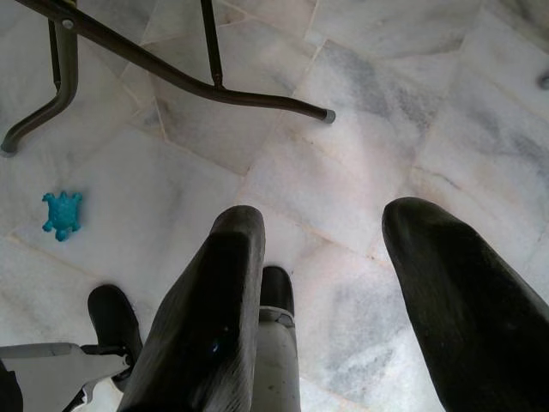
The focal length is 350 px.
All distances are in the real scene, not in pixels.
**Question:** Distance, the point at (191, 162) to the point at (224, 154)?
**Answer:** Best guess: 65 mm.

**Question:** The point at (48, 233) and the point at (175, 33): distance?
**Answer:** 465 mm or so.

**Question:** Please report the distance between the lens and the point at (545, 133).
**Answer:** That's 703 mm.

